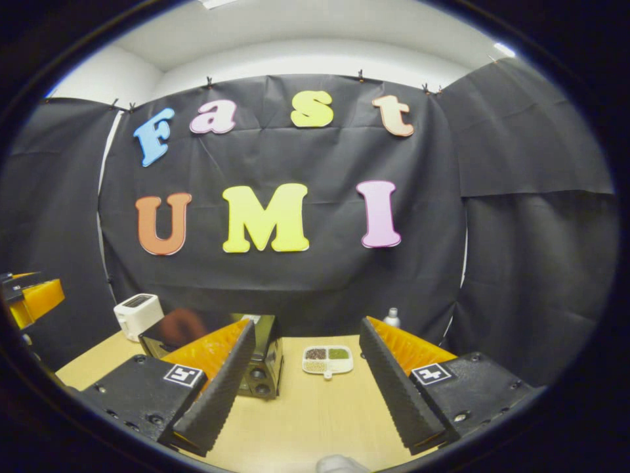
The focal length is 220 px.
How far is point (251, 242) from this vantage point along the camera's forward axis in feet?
2.553

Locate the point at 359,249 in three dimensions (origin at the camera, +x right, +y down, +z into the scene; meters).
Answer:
(0.168, 0.053, 0.765)

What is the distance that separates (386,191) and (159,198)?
0.962 m

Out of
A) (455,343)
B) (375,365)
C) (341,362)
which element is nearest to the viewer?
(375,365)

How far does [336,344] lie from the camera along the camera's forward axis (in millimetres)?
645

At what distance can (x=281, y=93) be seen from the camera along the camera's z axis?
0.763m

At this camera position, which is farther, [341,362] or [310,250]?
[310,250]

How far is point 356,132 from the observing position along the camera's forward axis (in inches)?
30.08

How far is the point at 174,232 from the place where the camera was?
0.742 m

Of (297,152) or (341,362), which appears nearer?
(341,362)

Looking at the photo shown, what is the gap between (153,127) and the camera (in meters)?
0.673

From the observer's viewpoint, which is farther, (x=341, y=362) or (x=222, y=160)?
(x=222, y=160)

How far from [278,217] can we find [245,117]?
55.4cm

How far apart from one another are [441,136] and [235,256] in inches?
44.17

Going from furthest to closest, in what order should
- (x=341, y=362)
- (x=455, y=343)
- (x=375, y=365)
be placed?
(x=455, y=343)
(x=341, y=362)
(x=375, y=365)

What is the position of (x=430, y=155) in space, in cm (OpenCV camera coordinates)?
(51.8, -40.9, 75.9)

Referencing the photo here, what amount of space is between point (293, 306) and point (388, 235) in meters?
0.483

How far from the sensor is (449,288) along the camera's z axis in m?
0.748

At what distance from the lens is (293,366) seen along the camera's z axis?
528mm

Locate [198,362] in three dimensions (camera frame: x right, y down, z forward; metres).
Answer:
(-0.059, 0.074, 0.077)

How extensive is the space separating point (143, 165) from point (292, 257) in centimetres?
86.8

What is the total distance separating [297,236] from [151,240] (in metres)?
0.651

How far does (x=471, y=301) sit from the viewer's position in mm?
640
